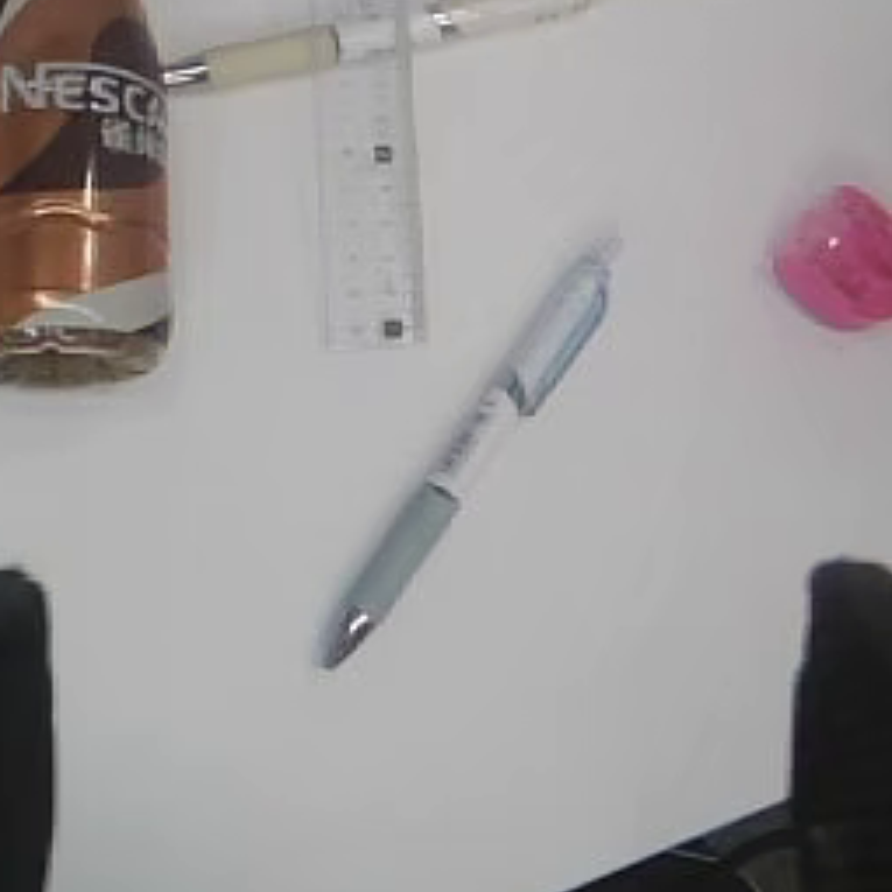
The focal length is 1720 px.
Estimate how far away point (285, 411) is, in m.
0.46
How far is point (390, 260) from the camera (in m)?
0.48
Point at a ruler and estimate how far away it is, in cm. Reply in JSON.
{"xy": [369, 138], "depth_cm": 48.7}
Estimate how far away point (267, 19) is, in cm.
49.1
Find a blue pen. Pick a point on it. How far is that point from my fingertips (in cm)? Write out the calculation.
Where the fingertips would meet: at (432, 691), depth ≈ 12.0 cm
Blue pen: at (571, 313), depth ≈ 48.7 cm
Ahead = object depth − fingertip depth = 48.7 − 12.0 = 36.7 cm
Right of the fingertips ≈ 4.7 cm
Down from the fingertips ≈ -1.1 cm
Total distance = √(ahead² + right² + down²) = √(36.7² + 4.7² + (-1.1)²) = 37.0 cm
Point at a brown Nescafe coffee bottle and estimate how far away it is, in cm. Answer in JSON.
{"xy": [50, 103], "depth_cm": 40.9}
